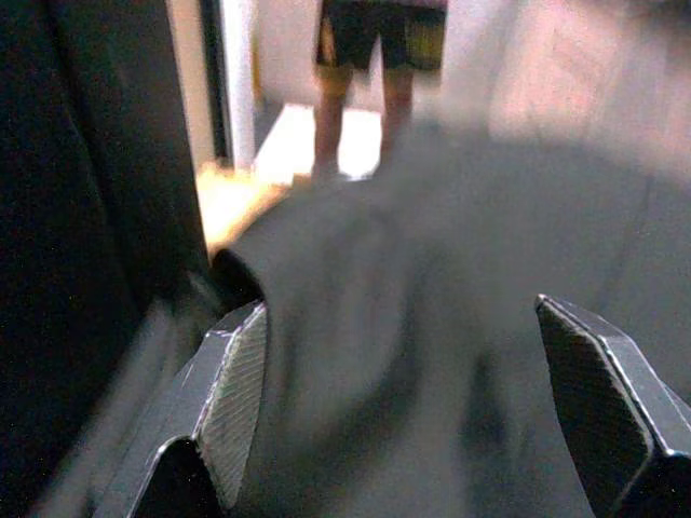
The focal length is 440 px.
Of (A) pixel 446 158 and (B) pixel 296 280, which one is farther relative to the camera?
(A) pixel 446 158

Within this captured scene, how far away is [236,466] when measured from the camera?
79mm

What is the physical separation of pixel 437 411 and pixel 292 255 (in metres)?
0.06

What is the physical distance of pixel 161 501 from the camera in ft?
0.22

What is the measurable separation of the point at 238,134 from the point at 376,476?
1.02 m

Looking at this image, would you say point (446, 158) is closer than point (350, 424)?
No

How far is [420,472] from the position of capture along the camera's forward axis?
10.1 centimetres

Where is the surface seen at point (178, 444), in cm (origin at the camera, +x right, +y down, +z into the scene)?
(-2.5, 2.8, 6.6)

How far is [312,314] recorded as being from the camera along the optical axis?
111mm

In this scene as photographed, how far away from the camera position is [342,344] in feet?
0.37

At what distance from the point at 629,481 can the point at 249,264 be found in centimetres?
8.6

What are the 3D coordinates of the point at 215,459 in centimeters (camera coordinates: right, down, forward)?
(-2.2, 3.2, 7.1)

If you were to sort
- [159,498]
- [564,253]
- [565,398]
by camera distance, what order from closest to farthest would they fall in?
[159,498] < [565,398] < [564,253]

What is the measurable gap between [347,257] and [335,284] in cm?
1.0

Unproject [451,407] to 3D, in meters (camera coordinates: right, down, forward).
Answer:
(0.027, 0.039, 0.115)

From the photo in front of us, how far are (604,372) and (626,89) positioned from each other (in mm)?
1163

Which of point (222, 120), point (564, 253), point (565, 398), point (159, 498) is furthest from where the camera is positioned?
point (222, 120)

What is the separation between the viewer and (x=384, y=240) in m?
0.14

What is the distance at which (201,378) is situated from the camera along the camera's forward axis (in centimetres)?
7.6

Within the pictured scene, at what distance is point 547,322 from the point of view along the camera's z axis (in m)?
0.10

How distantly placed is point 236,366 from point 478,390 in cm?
6.8

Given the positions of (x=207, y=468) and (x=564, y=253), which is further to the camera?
(x=564, y=253)

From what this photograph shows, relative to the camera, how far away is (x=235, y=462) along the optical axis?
0.08 m
